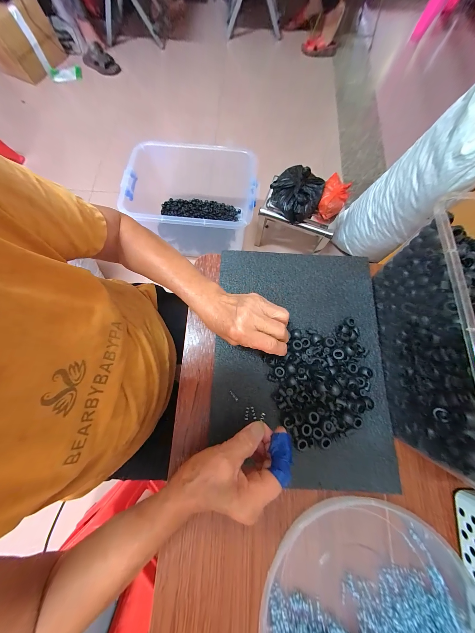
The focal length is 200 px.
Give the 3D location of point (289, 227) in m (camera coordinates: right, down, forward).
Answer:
(0.248, -0.424, 0.956)

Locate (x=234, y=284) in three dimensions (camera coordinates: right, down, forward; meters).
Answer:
(-0.005, -0.051, 0.323)

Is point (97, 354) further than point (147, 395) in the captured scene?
No

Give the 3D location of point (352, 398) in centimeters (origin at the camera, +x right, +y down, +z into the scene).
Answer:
(15.5, 11.1, 27.0)

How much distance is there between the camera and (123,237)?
0.282 m

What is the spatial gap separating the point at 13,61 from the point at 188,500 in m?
2.265

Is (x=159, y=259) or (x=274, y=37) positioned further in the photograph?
(x=274, y=37)

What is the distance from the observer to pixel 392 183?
0.597 metres

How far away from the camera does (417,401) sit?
23.5 cm

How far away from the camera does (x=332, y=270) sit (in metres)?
0.335

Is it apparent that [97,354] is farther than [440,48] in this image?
No

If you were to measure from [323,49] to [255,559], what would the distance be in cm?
256.5

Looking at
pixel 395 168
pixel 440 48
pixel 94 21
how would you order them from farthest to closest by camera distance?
pixel 440 48
pixel 94 21
pixel 395 168

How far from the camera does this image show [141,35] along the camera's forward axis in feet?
4.313

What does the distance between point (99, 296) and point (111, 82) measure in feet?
6.874

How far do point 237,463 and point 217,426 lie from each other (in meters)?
0.088

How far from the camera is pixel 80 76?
54.43 inches

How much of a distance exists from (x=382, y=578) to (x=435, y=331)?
294mm

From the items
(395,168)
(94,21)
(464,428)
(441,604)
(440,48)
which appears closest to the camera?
(464,428)

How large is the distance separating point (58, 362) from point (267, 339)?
0.221 m

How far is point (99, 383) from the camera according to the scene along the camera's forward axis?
246 mm

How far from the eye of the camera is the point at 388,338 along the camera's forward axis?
29.3cm

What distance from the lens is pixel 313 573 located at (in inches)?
9.58
